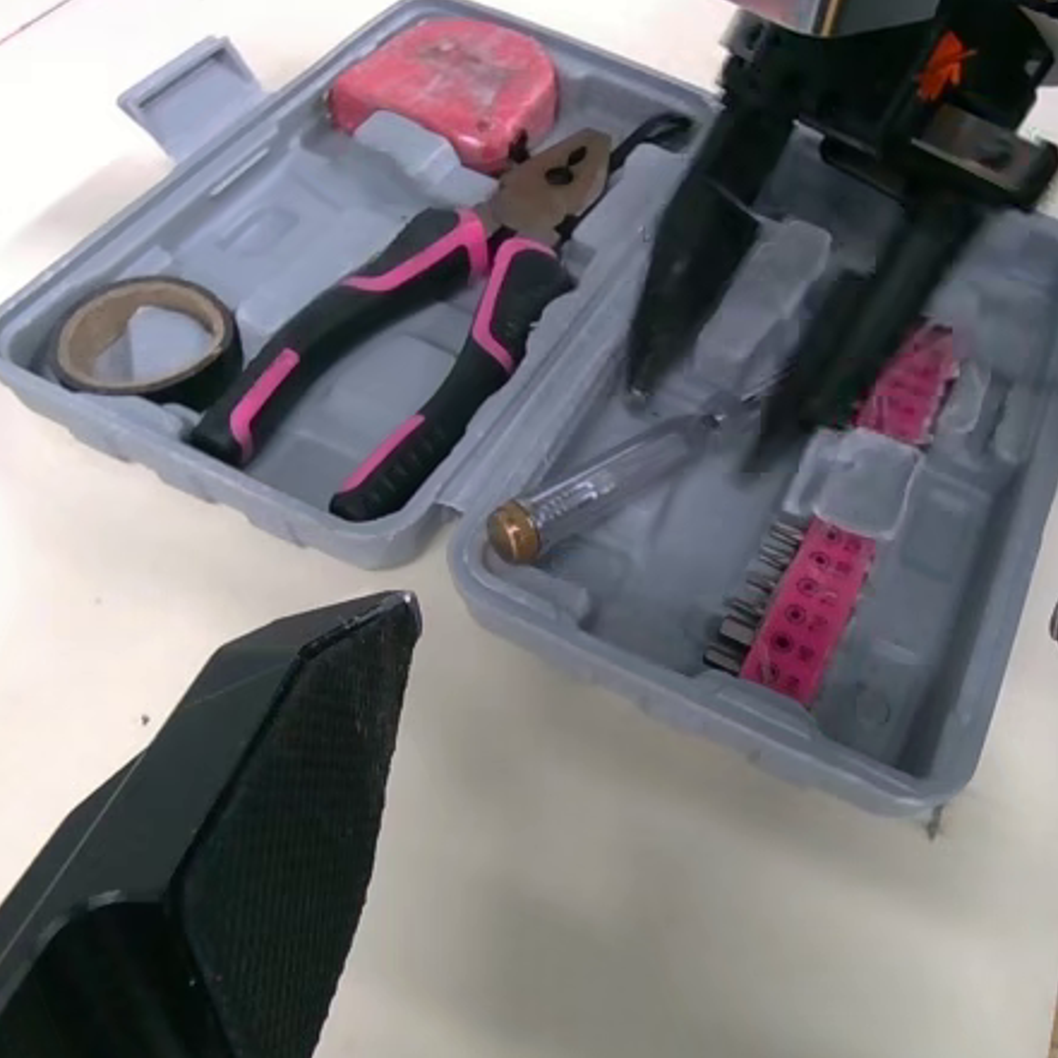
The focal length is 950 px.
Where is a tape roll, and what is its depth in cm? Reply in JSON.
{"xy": [99, 320], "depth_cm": 23.7}
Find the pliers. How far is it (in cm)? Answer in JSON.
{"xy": [505, 238], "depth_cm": 26.7}
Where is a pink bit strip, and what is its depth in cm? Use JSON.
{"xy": [819, 591], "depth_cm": 21.0}
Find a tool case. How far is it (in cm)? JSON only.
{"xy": [274, 202], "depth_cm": 27.1}
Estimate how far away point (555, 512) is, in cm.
21.7
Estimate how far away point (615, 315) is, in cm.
25.2
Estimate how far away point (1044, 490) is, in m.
0.233
